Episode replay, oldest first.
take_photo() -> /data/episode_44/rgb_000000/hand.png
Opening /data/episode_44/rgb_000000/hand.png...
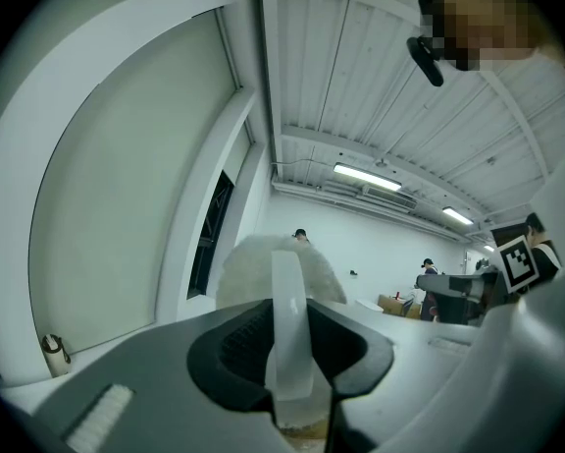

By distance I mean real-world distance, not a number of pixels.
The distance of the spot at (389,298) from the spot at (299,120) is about 3.86 m.
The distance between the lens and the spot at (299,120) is 1.77 m.
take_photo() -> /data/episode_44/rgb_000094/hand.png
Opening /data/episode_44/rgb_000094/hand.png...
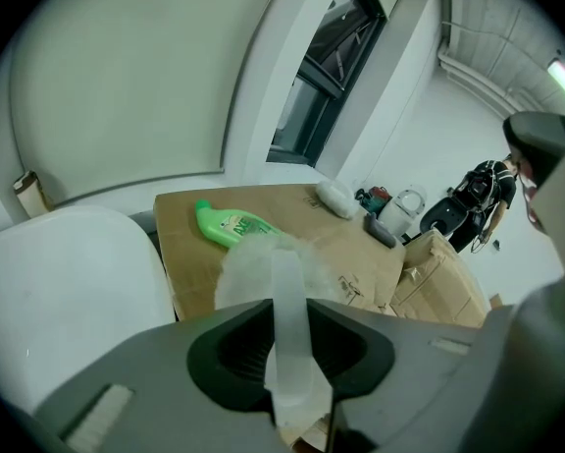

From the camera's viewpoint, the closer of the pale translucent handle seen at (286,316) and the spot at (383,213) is the pale translucent handle seen at (286,316).
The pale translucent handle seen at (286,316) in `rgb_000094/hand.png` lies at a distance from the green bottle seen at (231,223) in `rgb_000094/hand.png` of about 0.20 m.
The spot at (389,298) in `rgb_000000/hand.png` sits 2.64 m from the camera.
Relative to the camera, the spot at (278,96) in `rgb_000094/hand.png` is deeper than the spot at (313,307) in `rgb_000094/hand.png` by 0.31 m.
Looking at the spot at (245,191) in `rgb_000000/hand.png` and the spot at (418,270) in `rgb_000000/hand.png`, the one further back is the spot at (418,270) in `rgb_000000/hand.png`.
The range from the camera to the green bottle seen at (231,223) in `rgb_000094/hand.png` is 0.26 m.
